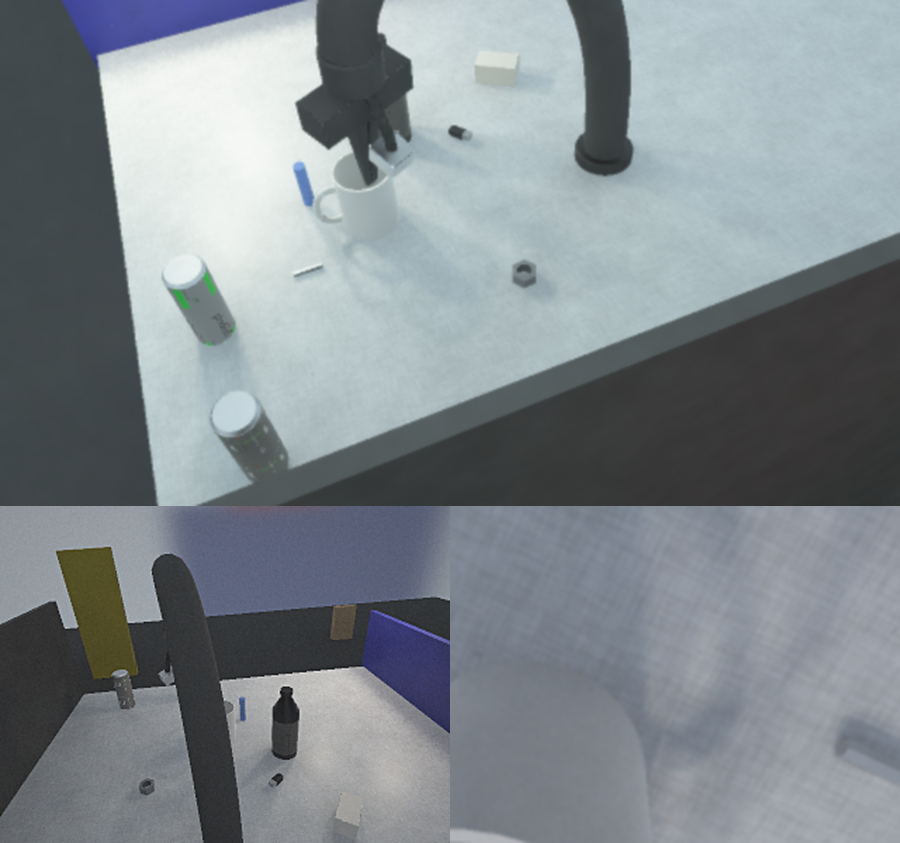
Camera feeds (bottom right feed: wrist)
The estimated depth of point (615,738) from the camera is 198 mm.
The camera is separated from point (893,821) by 250 mm.
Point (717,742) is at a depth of 234 mm.
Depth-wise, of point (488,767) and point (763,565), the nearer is point (488,767).
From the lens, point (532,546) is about 206 mm away.
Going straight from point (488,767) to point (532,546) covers 86 mm.
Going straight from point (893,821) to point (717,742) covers 69 mm.
